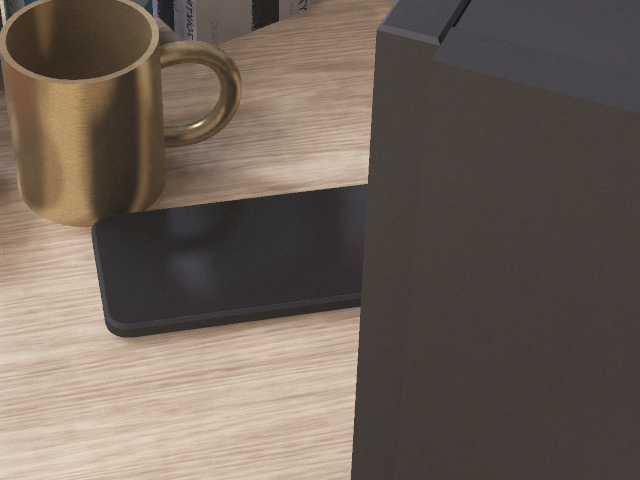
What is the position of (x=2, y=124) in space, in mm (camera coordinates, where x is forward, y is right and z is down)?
(769, -155, -56)

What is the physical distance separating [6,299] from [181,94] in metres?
0.162

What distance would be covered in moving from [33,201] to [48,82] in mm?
75

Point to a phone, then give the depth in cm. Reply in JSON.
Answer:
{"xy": [231, 261], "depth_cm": 68.9}

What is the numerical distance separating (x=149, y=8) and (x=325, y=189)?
0.145 meters

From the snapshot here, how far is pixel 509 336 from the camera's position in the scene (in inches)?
14.10

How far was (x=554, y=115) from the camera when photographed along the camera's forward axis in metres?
0.314

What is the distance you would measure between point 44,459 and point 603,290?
33.2 centimetres

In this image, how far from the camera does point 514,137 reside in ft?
1.055

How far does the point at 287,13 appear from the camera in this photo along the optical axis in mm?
839

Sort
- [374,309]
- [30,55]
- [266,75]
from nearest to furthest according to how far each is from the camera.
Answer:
[374,309] → [30,55] → [266,75]

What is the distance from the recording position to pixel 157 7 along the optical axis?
0.834 metres

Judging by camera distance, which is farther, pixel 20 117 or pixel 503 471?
pixel 20 117

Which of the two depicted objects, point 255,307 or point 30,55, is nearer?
point 255,307

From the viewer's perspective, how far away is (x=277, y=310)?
2.199ft

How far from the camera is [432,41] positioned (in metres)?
0.324

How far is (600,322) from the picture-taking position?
0.345 metres

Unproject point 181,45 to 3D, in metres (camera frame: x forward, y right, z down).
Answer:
(0.699, -0.061, -0.086)
